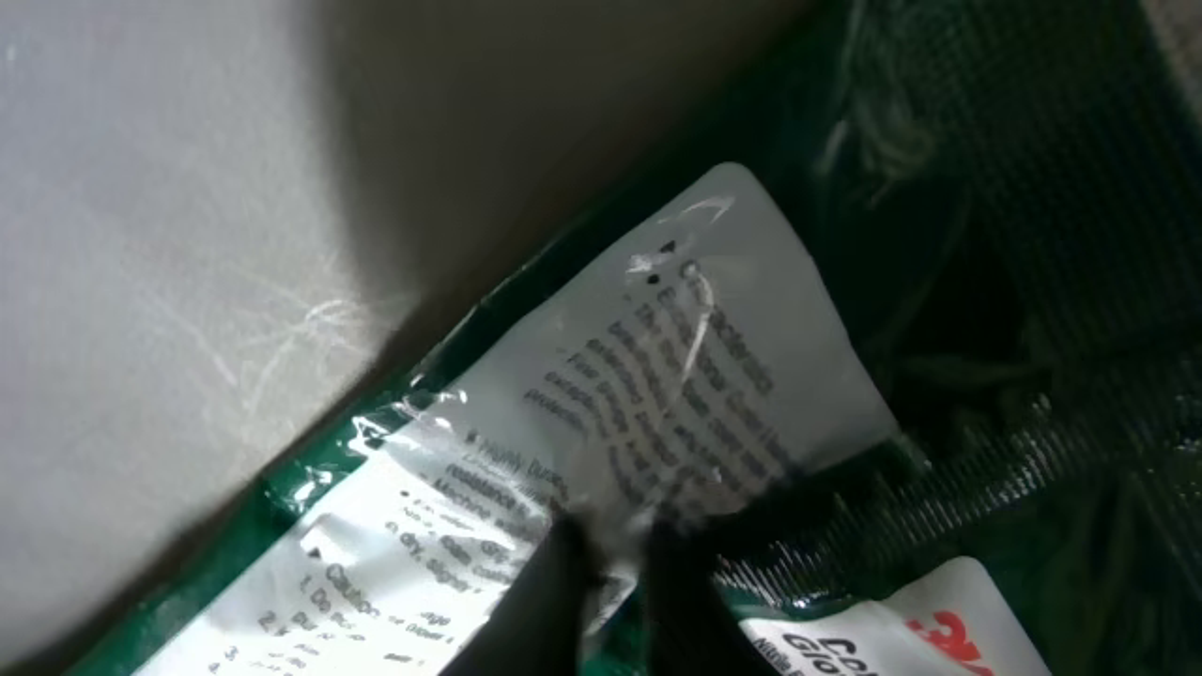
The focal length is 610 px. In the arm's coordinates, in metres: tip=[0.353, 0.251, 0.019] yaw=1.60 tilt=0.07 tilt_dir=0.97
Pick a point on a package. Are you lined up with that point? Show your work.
Package: pixel (832, 357)
Going straight down, the gripper lands at: (599, 554)
Gap right in the picture: about 0.029 m
Gap up in the picture: about 0.036 m
Picture right, in the arm's axes = (cos(yaw), sin(yaw)) = (cos(1.60), sin(1.60)) = (-0.029, 1.000)
Picture up, in the arm's axes = (-sin(yaw), cos(yaw)) = (-1.000, -0.029)
Move = gap right * picture right + gap up * picture up = 0.029 * (-0.029, 1.000) + 0.036 * (-1.000, -0.029) = (-0.037, 0.028) m
New position = tip + move = (0.353, 0.251) + (-0.037, 0.028) = (0.316, 0.279) m
Length of the move = sqrt((-0.037)^2 + 0.028^2) = 0.046 m
Lined up (within 0.02 m)? 0.046 >= 0.02, so no
